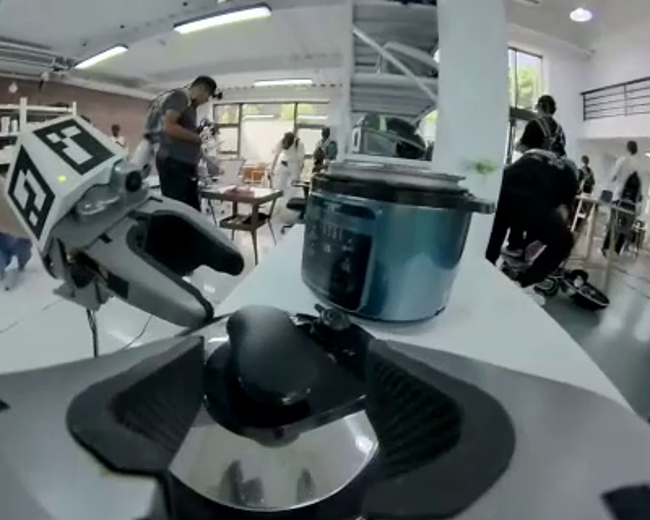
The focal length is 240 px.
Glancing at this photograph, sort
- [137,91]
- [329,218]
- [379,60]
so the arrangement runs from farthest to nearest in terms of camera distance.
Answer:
1. [137,91]
2. [379,60]
3. [329,218]

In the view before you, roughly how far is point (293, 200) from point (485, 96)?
2.360 metres

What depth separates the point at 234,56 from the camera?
331.3 cm

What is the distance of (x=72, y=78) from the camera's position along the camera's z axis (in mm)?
2304

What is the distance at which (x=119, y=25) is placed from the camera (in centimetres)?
166.5

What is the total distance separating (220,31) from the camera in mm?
2417

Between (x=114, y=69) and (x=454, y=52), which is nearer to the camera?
(x=454, y=52)

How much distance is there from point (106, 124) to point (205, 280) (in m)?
4.758

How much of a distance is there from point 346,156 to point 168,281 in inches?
46.94

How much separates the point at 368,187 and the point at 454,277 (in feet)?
0.604

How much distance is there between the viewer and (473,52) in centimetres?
71.5

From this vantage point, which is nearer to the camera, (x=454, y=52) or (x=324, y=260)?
(x=324, y=260)

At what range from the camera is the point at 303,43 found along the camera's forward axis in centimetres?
295.6

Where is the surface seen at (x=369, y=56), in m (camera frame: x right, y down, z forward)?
(0.406, -1.539, 1.521)

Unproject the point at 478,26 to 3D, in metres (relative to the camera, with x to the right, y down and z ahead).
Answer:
(0.669, -0.886, 0.663)

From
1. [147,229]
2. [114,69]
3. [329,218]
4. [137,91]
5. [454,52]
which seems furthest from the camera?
[137,91]

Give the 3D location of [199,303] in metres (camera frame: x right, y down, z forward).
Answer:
(-0.081, 0.030, 0.148)

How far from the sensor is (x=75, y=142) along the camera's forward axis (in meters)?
0.113

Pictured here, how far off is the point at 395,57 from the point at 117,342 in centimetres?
237.9

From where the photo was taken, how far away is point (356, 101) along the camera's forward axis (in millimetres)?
1528

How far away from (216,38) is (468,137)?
401.6 centimetres

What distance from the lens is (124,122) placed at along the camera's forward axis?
3691mm

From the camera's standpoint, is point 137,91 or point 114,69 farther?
point 137,91
